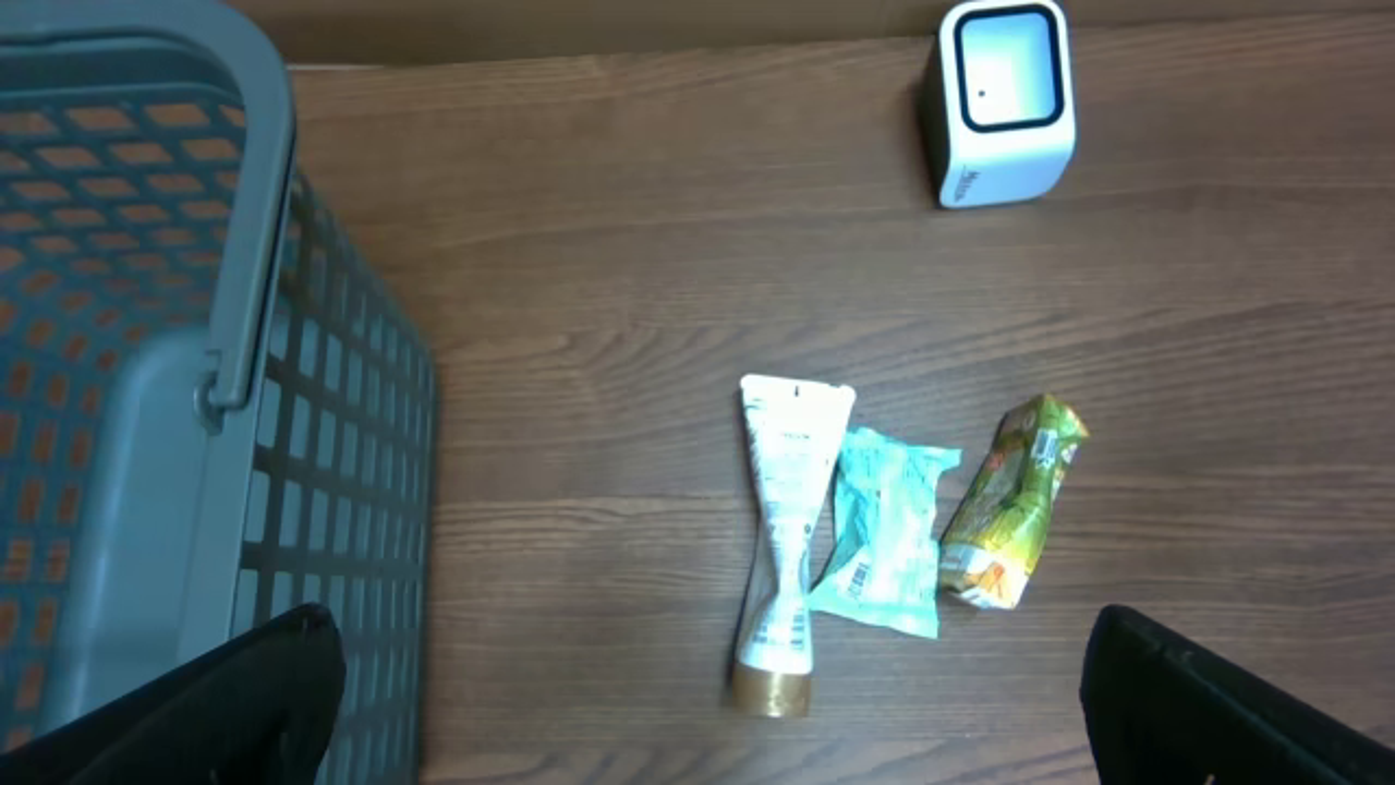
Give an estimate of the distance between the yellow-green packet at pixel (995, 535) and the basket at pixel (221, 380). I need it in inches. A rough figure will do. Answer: 16
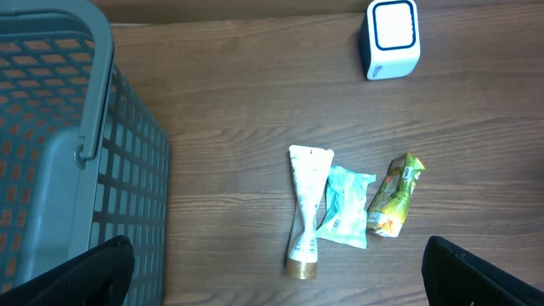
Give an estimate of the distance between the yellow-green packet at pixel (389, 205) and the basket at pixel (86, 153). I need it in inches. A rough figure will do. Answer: 16
